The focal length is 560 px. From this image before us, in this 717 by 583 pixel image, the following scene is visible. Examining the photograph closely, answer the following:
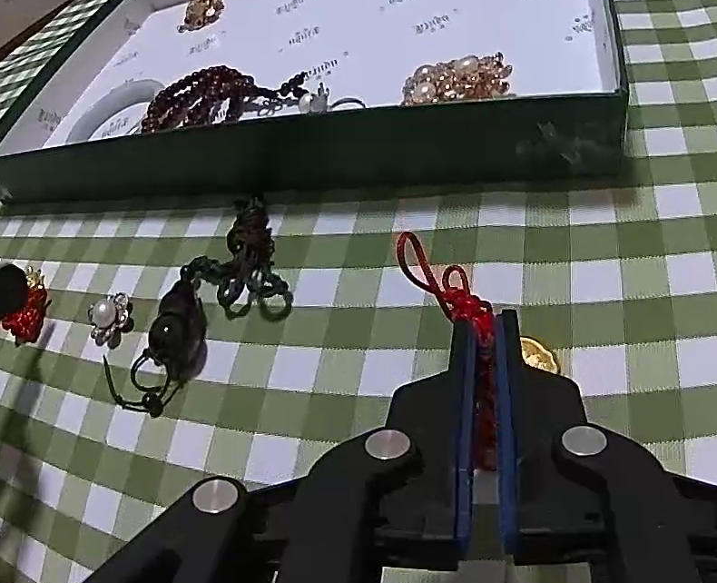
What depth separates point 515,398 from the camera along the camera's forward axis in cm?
9.1

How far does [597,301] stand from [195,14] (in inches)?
12.31

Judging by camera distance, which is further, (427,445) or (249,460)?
(249,460)

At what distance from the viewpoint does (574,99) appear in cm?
14.1

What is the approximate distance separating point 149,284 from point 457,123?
0.422 ft

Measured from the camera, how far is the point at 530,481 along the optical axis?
7.4 centimetres

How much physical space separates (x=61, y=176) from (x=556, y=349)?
229mm

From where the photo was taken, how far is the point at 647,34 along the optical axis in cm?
20.2

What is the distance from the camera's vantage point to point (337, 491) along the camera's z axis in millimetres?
74

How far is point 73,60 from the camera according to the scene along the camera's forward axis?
31.7 cm

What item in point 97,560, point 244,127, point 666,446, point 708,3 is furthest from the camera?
point 708,3

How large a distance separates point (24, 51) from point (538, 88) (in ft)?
1.85

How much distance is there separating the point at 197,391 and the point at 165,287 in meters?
0.05

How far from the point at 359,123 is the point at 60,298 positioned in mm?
152

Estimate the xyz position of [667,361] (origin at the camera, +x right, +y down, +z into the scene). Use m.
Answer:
(0.078, 0.021, 0.128)

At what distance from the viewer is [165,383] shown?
0.575 ft

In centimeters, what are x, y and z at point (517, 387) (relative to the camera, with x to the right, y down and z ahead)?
(2.7, 1.7, 9.3)

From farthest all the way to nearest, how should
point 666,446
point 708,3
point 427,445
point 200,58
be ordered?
point 200,58 → point 708,3 → point 666,446 → point 427,445

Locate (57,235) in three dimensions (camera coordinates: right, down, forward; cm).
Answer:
(-14.9, -2.0, 24.4)

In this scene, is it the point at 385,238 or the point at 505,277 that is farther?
the point at 385,238

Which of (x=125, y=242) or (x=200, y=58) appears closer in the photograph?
(x=125, y=242)

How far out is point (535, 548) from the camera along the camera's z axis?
67mm

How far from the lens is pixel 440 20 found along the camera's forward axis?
24.7 cm
